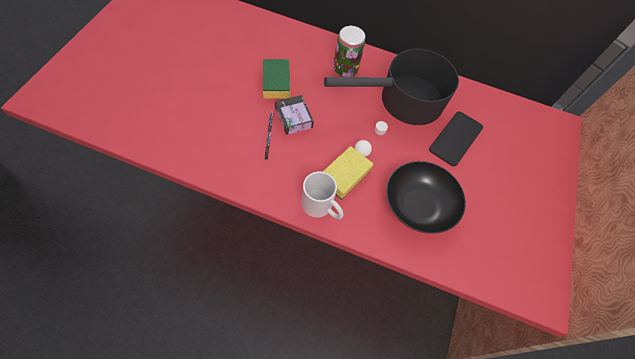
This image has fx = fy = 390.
Query: Roughly how far is the box near [293, 114] from the spot at [335, 203] in the actual scene? No need to be exact. Spell it out.
Result: twenty-seven centimetres
Query: How much distance separates the camera from the jar near [349, 51]? No need to be exact. Spell it out.
Result: ninety-six centimetres
Query: Tell me how far into the scene the spot at [335, 203] sits, measured from the camera. No need to be exact. Spell it out.
Result: seventy-nine centimetres
Query: please estimate depth for the box near [293, 114]
No need to be exact. Spell it out.
Result: ninety-four centimetres
